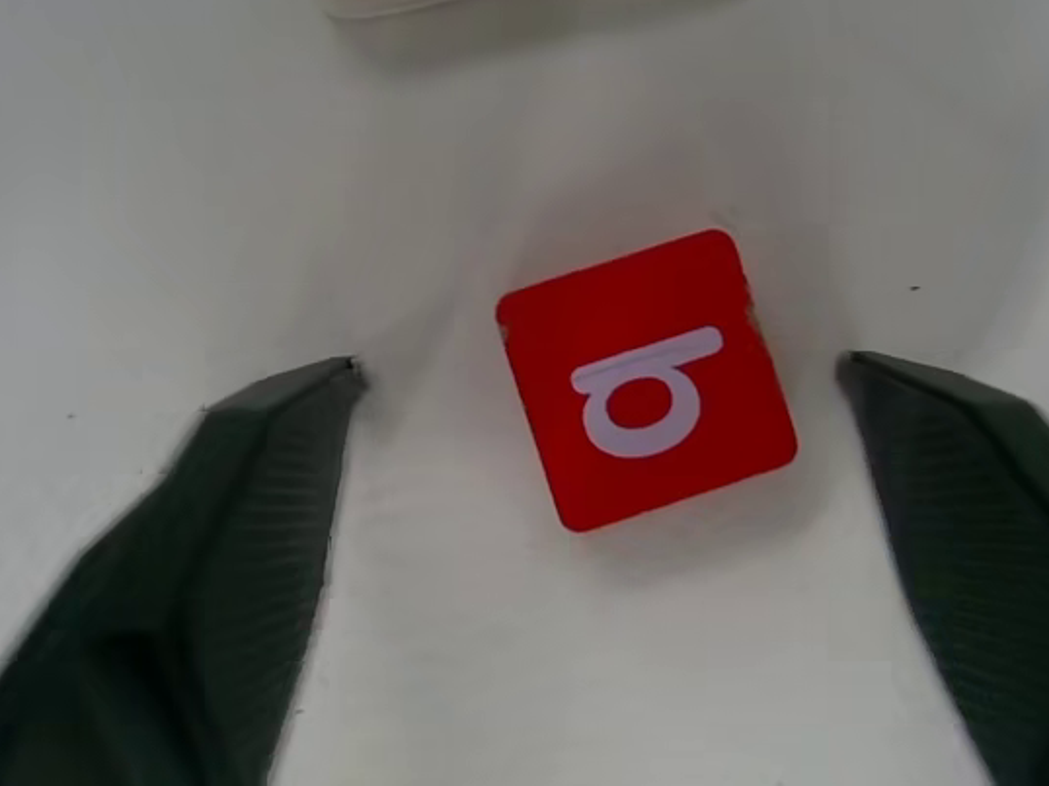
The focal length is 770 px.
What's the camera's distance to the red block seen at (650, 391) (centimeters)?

9.2

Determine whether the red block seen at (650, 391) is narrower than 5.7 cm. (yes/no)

yes

